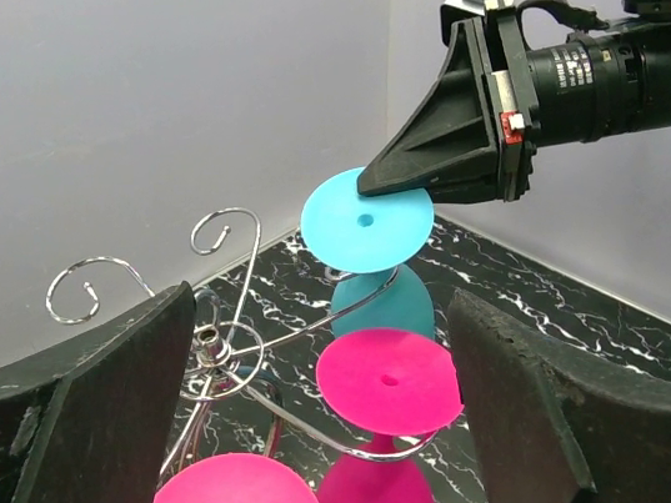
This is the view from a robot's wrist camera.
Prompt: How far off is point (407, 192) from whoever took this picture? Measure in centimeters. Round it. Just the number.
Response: 28

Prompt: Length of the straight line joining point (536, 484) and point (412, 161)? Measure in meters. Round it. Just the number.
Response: 0.21

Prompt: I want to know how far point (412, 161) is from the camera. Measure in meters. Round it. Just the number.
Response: 0.28

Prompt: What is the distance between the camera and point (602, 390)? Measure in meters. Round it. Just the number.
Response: 0.07

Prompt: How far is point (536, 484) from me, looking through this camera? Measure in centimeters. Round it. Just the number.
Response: 9

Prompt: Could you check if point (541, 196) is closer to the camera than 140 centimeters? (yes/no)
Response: yes

